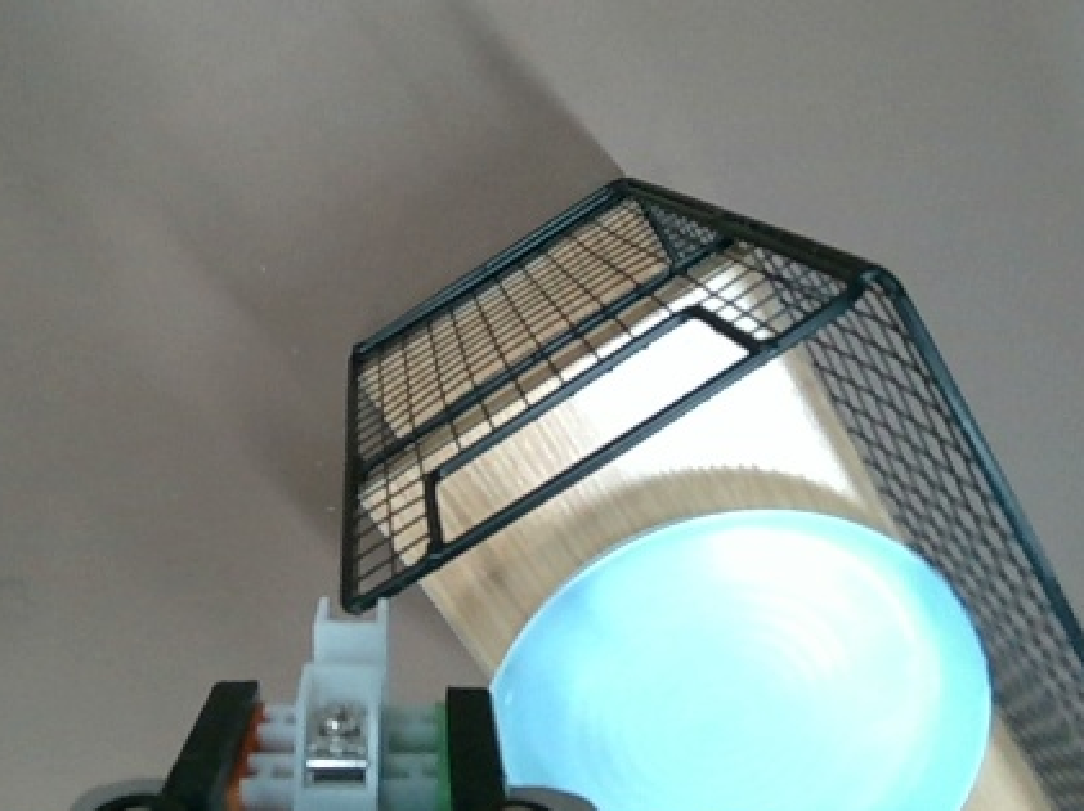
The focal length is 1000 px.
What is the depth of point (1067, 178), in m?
0.475
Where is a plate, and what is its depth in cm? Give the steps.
Position in the image: (768, 675)
Endpoints: (517, 636), (985, 747)
Apparent size = √((985 - 517)² + (747 - 636)²) = 481 px
True size ≈ 17.6 cm
Depth = focal length · true size / apparent size = 1000 · 17.6 / 481 = 36.6 cm
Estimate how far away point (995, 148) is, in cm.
47.0
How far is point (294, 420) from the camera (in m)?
0.499
